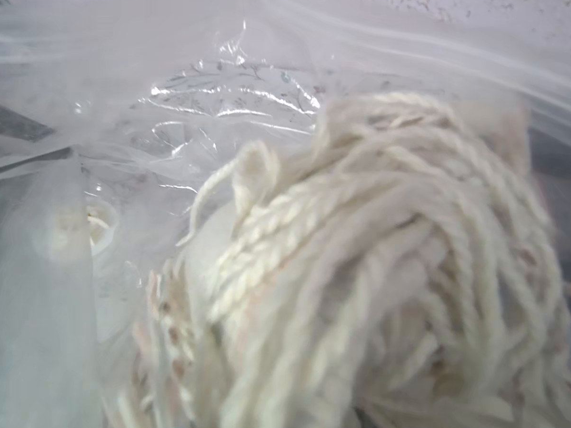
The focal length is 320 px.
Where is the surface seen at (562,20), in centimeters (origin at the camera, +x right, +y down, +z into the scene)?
(29.9, -19.8, 37.7)

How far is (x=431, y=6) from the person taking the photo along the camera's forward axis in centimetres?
40.0

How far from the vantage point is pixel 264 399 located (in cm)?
7.5

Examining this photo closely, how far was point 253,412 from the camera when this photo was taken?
0.07m

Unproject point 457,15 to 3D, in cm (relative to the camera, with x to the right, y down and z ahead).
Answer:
(20.5, -22.4, 40.0)

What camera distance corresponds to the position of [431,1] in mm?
395

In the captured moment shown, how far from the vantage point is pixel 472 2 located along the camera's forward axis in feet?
1.27

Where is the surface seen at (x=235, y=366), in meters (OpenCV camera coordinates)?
(-0.011, 0.029, 0.067)

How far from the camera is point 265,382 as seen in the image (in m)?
0.07

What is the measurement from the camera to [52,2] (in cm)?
52.8

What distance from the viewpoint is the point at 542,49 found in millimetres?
403

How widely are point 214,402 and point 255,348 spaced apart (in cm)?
1.5

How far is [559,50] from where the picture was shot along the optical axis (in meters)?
0.40
